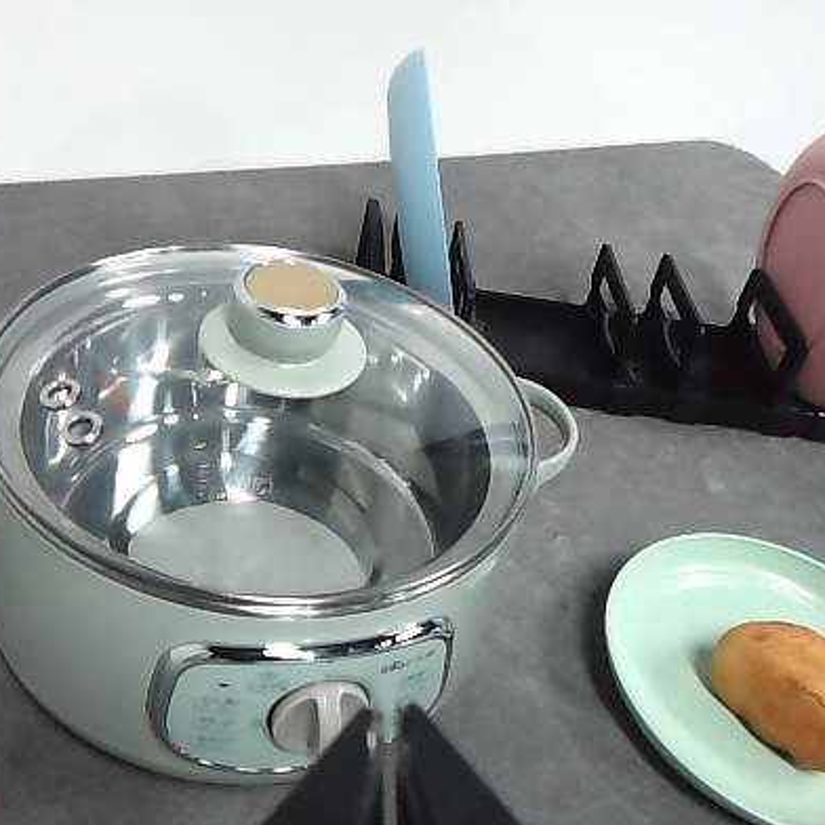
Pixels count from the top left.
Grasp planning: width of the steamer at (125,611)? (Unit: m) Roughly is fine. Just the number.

0.27

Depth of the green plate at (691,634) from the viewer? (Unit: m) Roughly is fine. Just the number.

0.57

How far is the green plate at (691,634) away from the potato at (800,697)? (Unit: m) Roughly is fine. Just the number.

0.09

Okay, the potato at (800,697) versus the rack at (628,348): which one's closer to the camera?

potato

